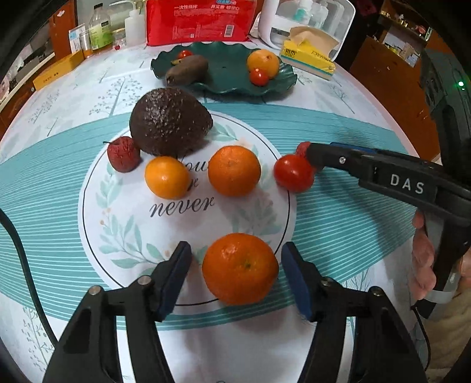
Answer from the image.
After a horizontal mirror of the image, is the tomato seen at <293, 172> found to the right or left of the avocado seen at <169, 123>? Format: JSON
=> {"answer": "left"}
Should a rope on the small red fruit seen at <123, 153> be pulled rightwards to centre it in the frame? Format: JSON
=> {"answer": "yes"}
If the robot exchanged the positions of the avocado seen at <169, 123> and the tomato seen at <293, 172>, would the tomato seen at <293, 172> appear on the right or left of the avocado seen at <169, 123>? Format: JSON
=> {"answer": "left"}
